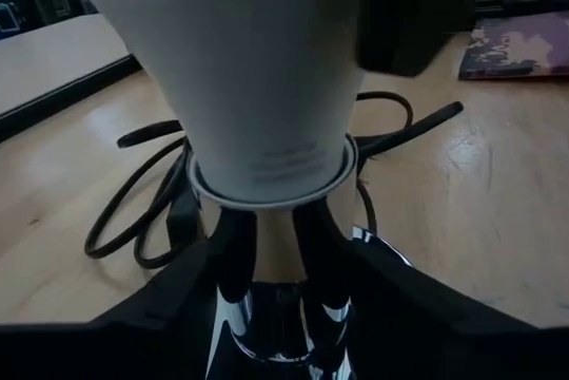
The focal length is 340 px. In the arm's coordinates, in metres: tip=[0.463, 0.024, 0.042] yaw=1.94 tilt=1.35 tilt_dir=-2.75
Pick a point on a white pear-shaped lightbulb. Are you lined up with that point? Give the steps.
White pear-shaped lightbulb: at (249, 59)
Where the gripper would land if it went straight down: (286, 323)
Gap right in the picture ≈ -0.003 m
Gap up in the picture ≈ -0.028 m (as if seen from straight overhead; perspective puts the point's pixel above the landing spot)
Picture right, in the arm's axes = (cos(yaw), sin(yaw)) = (cos(1.94), sin(1.94)) = (-0.361, 0.933)
Picture up, in the arm's axes = (-sin(yaw), cos(yaw)) = (-0.933, -0.361)
Move = gap right × picture right + gap up × picture up = -0.003 × (-0.361, 0.933) + (-0.028) × (-0.933, -0.361) = (0.027, 0.007) m
New position = tip + move = (0.463, 0.024) + (0.027, 0.007) = (0.490, 0.031) m
Length of the move = √(0.027² + 0.007²) = 0.028 m
Lined up (within 0.02 m)? 0.028 ≥ 0.02, so no
